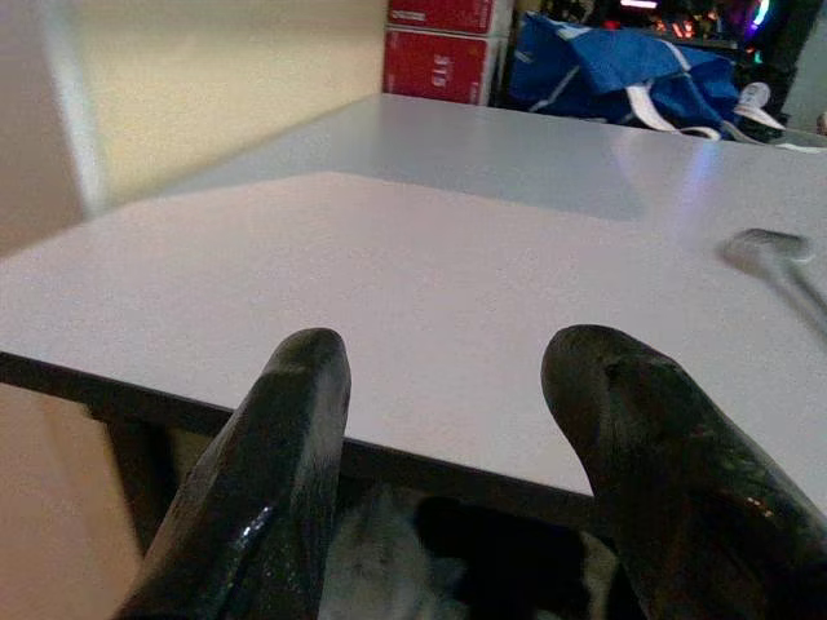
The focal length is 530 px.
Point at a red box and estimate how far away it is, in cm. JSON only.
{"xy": [439, 45], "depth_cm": 83.6}
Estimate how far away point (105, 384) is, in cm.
21.8
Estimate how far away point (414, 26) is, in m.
0.83
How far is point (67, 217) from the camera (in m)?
0.34
